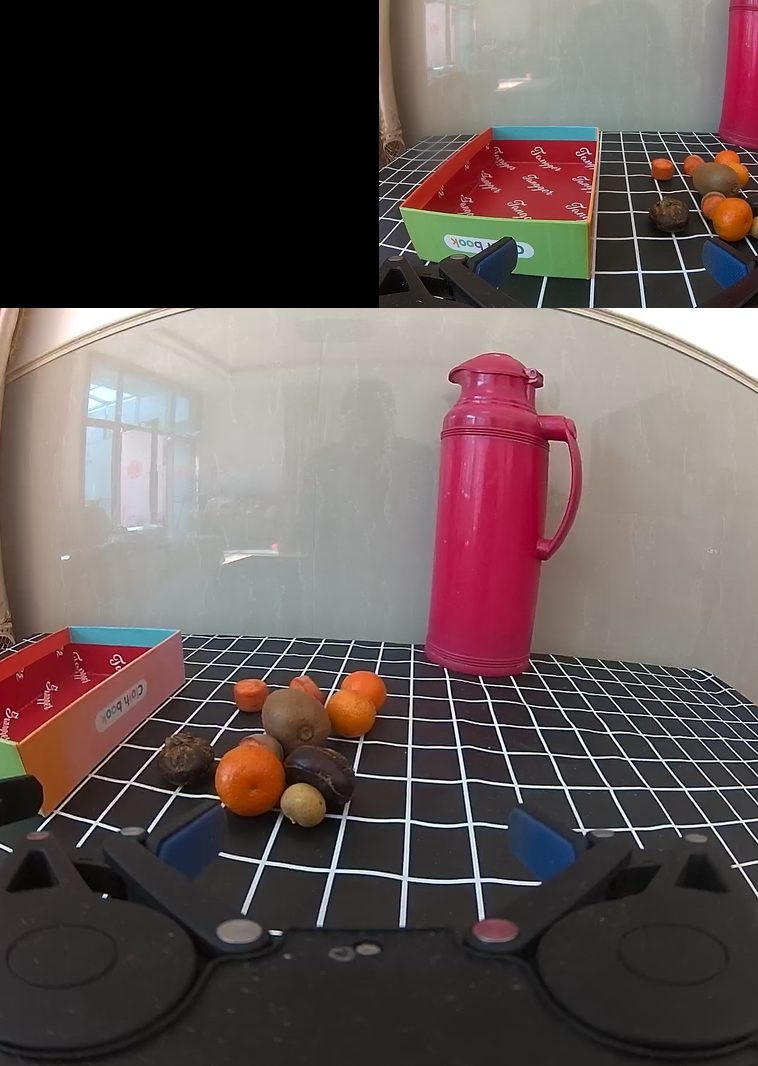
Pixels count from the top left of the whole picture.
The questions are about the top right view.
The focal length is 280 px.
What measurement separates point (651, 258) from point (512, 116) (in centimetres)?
48.5

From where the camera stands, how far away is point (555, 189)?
0.355 meters

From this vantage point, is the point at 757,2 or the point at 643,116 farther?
the point at 643,116

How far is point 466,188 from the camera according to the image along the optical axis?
343 mm

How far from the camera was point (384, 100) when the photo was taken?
571 millimetres

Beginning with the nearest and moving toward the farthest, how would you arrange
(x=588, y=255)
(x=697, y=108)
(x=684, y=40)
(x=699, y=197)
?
(x=588, y=255) → (x=699, y=197) → (x=684, y=40) → (x=697, y=108)

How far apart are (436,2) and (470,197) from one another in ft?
1.679

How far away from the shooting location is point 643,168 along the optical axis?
405 mm

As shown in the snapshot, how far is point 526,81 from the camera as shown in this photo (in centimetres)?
60.4

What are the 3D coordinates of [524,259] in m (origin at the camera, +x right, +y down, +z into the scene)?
(-0.036, 0.080, 0.208)

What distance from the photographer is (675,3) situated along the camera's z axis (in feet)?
1.651

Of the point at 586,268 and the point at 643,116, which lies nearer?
the point at 586,268

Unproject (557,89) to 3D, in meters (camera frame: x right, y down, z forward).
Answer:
(-0.026, -0.140, 0.601)

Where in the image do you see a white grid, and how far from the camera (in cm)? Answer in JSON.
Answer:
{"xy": [686, 288], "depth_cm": 19.0}

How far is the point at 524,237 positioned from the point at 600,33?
478 millimetres

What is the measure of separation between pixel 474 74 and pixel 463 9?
160 mm

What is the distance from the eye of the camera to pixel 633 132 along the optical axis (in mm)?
567

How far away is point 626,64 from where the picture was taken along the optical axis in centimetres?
56.4
